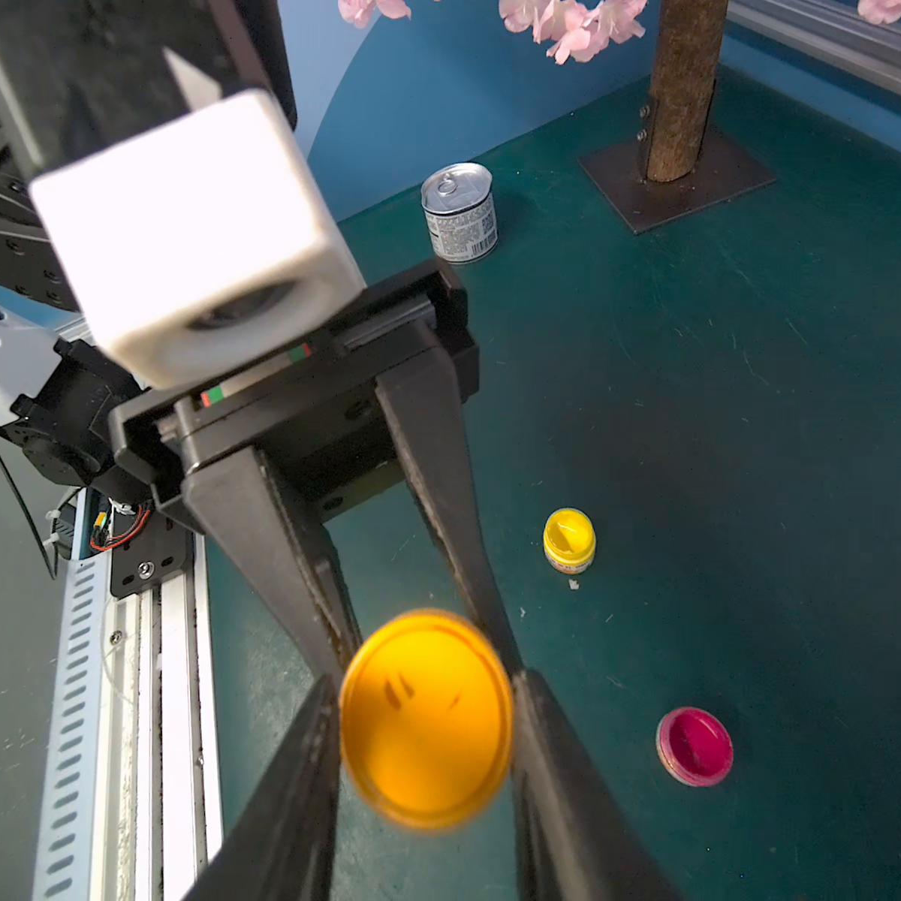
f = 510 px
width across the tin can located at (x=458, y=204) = 6.8 cm
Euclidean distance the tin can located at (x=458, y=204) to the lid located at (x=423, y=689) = 48.6 cm
